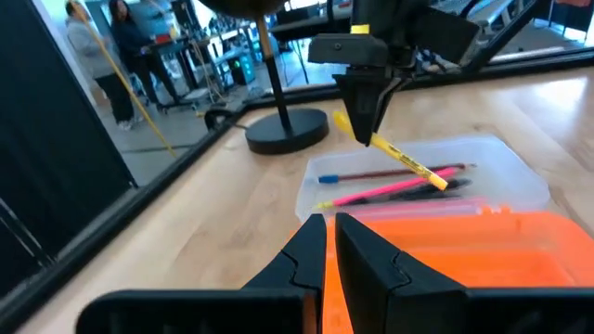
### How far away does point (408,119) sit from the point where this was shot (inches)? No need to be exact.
21 in

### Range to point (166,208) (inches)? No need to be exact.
17 in

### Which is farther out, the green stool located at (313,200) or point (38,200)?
I can't see the green stool here.

